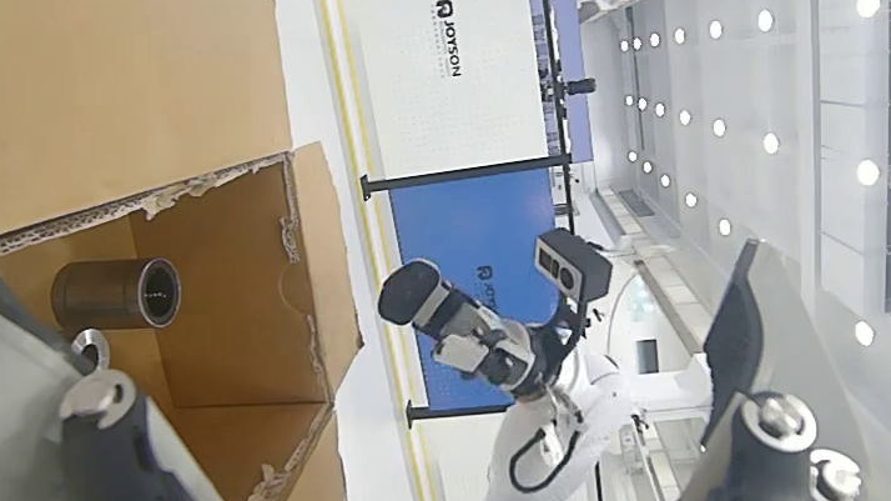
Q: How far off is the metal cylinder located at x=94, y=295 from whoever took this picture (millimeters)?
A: 402 millimeters.
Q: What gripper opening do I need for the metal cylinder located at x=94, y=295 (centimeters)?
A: 4.8 centimeters.
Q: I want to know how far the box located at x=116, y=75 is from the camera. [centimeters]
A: 26.2 centimeters.
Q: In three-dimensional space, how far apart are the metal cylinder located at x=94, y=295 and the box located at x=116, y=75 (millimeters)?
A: 205 millimeters.
